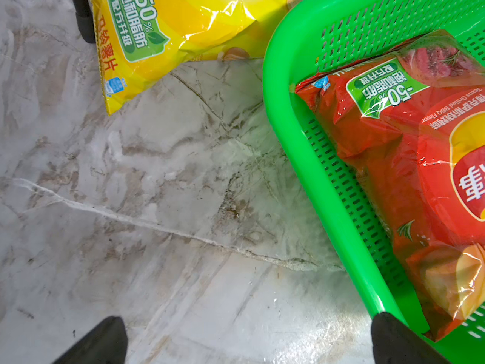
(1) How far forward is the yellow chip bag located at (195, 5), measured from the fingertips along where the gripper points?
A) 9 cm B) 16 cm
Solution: B
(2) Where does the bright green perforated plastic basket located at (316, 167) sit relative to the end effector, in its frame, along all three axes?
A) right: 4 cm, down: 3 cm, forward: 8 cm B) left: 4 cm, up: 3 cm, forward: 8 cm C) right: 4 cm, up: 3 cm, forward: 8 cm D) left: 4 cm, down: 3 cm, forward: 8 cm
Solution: C
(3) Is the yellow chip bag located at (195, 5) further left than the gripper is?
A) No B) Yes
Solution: B
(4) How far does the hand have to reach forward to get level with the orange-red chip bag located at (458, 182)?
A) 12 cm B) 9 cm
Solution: B
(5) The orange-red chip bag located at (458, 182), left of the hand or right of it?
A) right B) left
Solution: A
